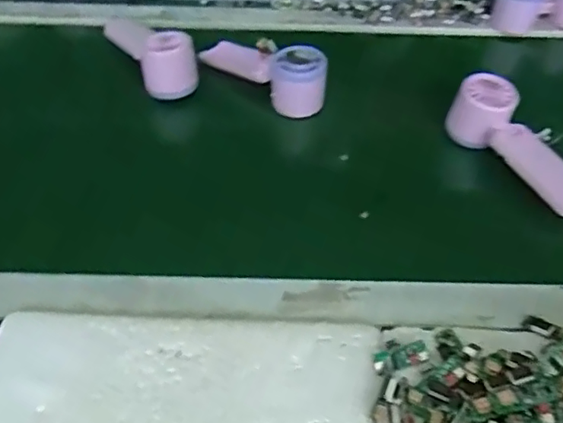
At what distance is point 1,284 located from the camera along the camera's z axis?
0.440 meters

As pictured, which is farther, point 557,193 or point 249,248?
point 249,248

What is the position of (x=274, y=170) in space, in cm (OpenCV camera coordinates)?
(-0.8, -4.7, 66.0)

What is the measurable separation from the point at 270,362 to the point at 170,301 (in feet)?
0.311

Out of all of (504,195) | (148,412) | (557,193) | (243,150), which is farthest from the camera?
(243,150)

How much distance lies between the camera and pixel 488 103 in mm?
547

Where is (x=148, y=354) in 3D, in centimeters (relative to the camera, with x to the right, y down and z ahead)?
(-9.1, 9.8, 39.7)

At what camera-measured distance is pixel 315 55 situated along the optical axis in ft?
1.928

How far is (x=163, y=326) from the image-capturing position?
0.417 meters

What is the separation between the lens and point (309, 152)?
64.8 cm

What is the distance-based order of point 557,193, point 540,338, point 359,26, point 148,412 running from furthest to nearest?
point 359,26
point 557,193
point 540,338
point 148,412

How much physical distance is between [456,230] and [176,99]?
32.9 cm

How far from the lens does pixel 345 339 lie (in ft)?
1.341

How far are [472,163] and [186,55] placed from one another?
316 millimetres

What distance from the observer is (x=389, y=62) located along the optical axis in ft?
3.149

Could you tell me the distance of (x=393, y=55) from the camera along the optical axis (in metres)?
0.956

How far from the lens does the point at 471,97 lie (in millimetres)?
548

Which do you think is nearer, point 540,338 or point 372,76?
point 540,338

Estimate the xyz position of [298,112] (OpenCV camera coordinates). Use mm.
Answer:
(18, -104, 607)

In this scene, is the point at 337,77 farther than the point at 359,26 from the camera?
Yes

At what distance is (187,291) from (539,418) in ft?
0.836

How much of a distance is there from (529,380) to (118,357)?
26.4 centimetres

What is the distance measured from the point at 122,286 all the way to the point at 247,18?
0.424 m
